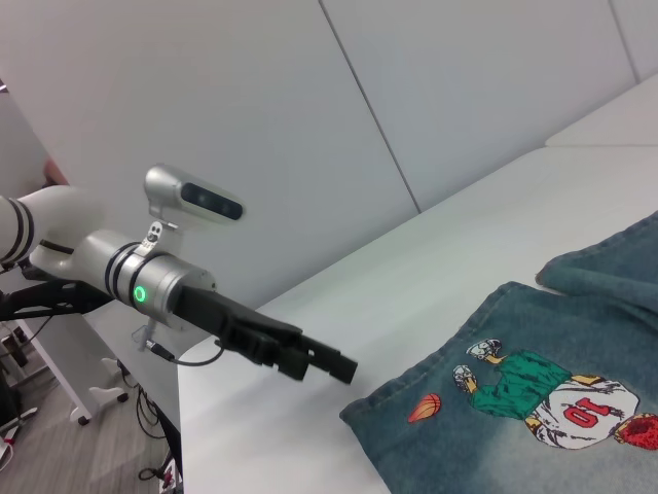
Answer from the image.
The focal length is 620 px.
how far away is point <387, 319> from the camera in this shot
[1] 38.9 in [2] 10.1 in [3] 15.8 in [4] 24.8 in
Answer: 4
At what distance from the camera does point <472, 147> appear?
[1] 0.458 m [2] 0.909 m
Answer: 2
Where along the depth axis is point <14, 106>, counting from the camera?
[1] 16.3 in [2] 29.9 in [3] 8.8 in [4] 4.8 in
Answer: 2
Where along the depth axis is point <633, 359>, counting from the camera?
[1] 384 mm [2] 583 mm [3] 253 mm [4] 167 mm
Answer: 1
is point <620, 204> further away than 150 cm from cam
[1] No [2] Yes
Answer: 1
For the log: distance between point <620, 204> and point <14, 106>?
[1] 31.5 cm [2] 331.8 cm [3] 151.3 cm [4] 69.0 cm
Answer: 4
